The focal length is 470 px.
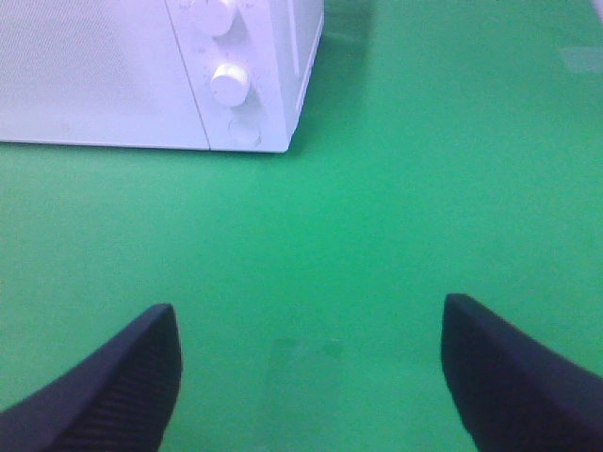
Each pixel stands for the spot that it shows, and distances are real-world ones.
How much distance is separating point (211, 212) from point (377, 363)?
220mm

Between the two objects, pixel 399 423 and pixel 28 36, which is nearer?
pixel 399 423

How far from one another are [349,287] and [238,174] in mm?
180

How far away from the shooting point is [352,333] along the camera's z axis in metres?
0.392

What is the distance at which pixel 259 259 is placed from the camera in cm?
44.2

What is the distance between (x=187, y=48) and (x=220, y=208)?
15.6 centimetres

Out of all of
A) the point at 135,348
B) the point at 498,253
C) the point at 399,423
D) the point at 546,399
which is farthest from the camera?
the point at 498,253

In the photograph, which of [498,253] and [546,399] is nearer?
[546,399]

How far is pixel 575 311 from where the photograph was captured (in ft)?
1.302

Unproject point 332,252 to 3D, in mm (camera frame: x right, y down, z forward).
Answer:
(29, 41, 444)

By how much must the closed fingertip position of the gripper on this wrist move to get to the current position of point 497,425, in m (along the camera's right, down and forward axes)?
(0.038, 0.011, -0.028)

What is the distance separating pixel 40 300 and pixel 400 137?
400 mm

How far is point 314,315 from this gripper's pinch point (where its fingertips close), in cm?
29.0

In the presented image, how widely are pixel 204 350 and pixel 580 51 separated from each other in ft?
2.015

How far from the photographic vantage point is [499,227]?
1.502 feet

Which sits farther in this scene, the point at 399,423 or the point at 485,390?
the point at 399,423

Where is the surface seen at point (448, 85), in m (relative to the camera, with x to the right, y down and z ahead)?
(0.186, -0.157, 0.602)

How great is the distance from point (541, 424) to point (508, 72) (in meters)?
0.620

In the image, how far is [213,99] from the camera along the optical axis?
1.564 ft

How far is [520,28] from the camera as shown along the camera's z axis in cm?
67.9

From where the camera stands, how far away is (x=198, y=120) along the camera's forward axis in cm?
50.0

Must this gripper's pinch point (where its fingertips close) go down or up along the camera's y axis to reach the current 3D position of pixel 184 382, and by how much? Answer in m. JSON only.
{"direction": "down", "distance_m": 0.104}

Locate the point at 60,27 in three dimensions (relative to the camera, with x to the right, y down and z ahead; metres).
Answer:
(-0.222, -0.167, 0.439)

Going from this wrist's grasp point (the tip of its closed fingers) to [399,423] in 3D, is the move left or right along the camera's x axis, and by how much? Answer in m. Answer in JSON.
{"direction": "right", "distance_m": 0.071}

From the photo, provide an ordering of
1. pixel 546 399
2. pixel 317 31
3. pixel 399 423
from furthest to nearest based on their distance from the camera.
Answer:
1. pixel 317 31
2. pixel 399 423
3. pixel 546 399

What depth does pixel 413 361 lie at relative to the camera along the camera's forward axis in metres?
0.375

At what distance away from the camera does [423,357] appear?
0.376 metres
